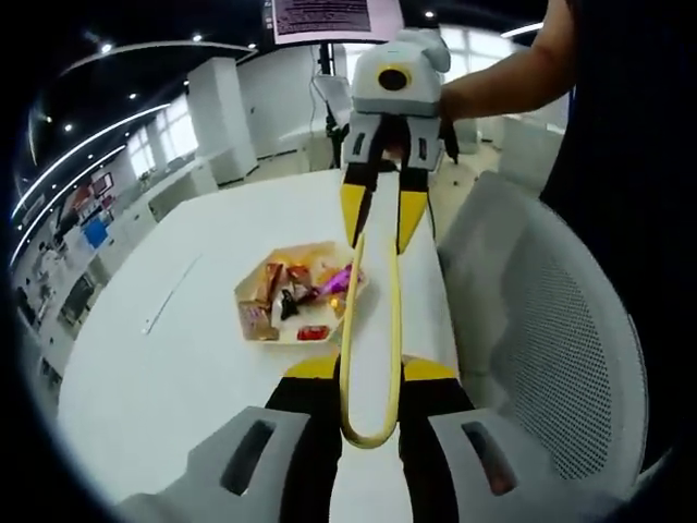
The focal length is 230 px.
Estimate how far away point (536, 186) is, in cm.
107.3
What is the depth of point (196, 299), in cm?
37.2
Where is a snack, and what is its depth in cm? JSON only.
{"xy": [310, 332], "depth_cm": 27.5}
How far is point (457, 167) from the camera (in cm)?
271.4
